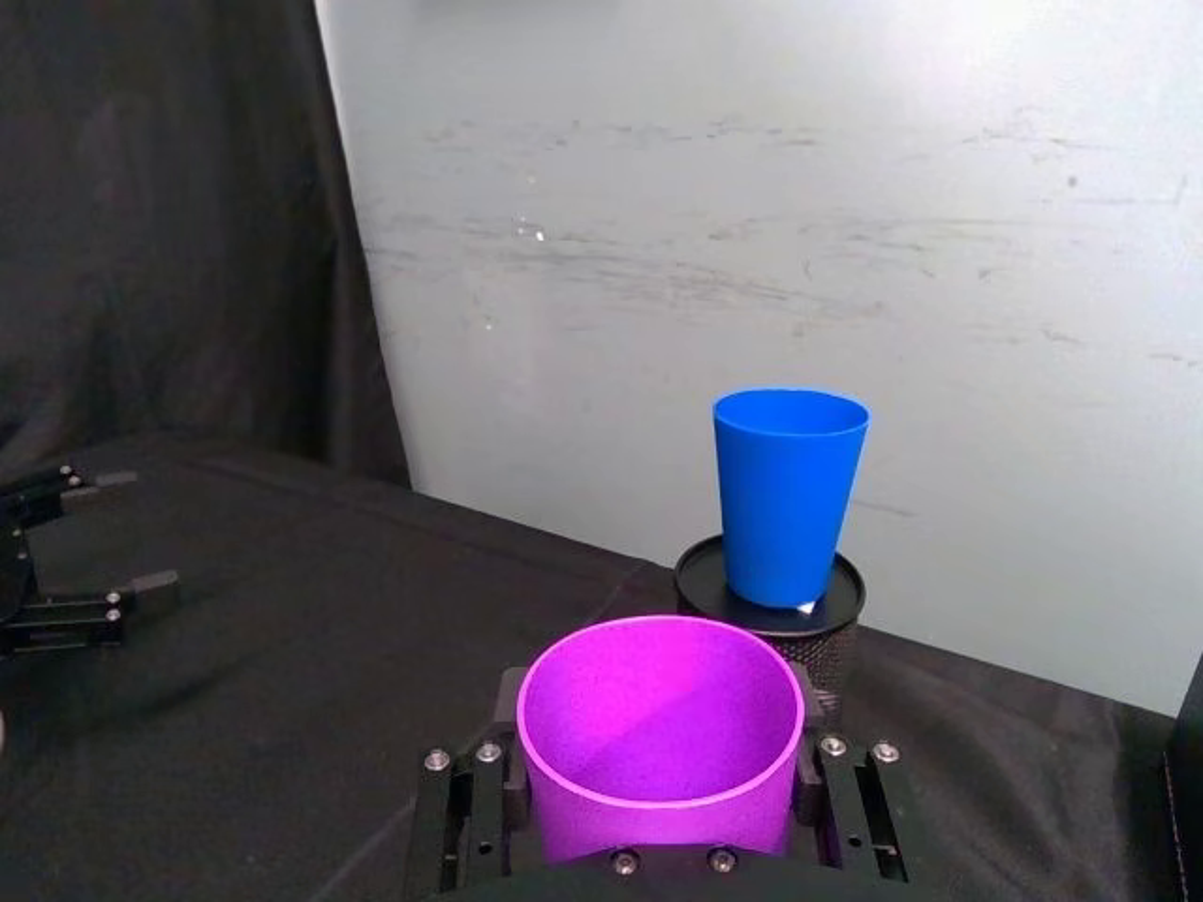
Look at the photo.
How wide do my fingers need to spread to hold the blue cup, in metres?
About 0.051 m
